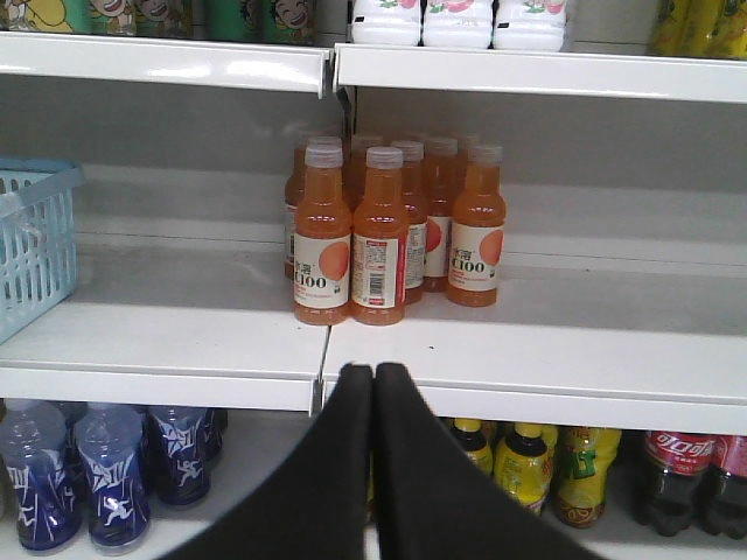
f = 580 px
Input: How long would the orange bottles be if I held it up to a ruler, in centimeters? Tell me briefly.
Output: Around 19.9 cm, longest side.
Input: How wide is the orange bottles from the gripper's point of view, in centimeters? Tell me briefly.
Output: Somewhere near 5.9 cm.
